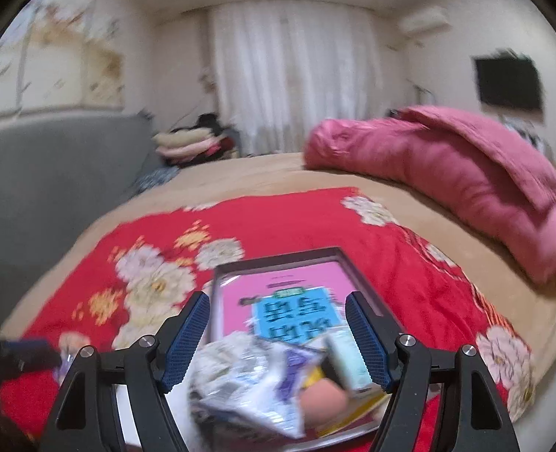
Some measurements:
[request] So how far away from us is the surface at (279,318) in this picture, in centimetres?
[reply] 30.1 centimetres
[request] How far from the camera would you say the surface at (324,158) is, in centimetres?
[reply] 108.0 centimetres
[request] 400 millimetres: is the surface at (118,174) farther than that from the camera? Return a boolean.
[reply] true
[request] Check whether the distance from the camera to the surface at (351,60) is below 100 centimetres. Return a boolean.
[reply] false
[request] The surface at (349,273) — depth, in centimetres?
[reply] 36.7 centimetres
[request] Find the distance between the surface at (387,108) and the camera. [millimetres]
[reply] 2748 millimetres
